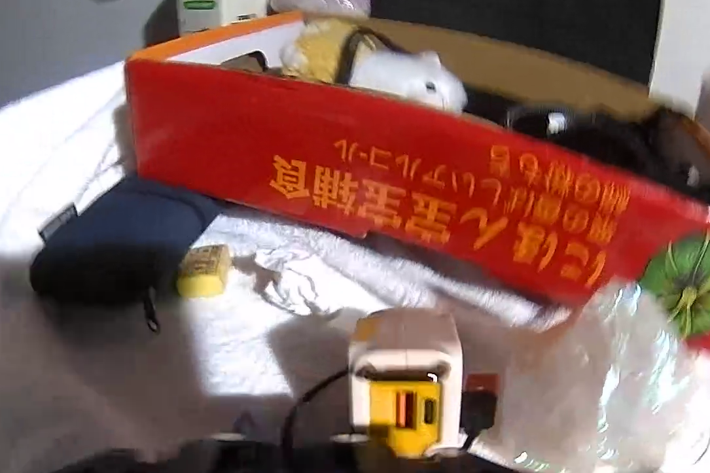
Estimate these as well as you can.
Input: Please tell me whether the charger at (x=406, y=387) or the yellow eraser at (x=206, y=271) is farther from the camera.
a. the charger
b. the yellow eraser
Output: b
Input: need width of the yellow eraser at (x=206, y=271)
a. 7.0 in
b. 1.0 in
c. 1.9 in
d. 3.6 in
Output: b
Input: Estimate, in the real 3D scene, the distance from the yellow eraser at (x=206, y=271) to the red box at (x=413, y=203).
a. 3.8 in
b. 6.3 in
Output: a
